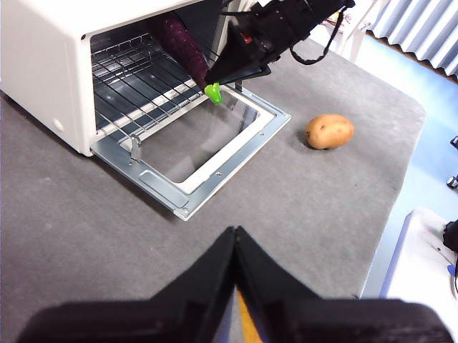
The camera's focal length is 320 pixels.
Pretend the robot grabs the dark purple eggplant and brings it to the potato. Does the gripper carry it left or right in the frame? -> right
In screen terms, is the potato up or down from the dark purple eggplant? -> down
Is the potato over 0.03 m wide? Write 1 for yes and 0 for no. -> 1
